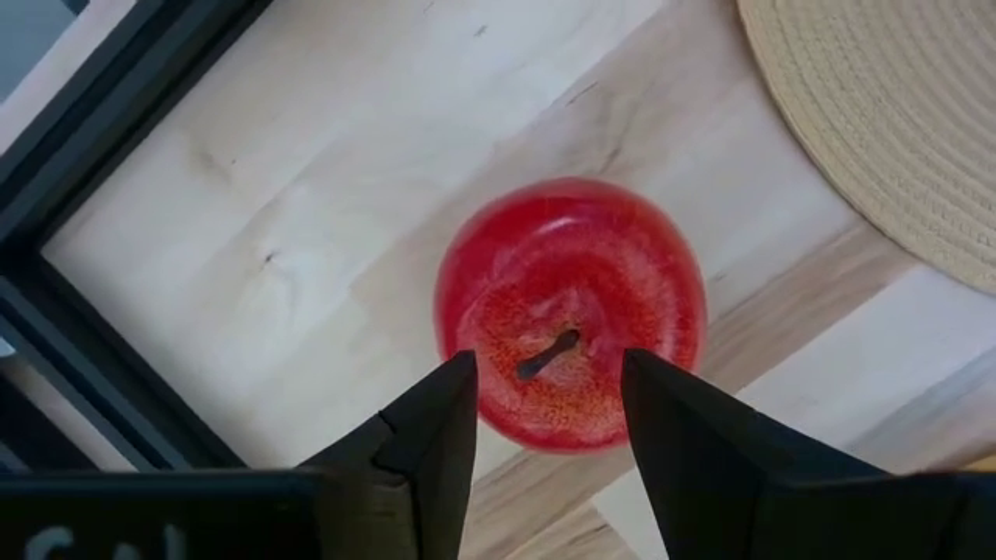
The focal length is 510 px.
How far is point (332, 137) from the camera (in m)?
0.191
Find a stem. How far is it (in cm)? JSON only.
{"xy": [543, 357], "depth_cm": 12.8}
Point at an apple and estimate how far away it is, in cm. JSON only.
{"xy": [568, 296], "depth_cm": 12.6}
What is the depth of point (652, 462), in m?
0.089
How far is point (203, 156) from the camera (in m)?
0.196
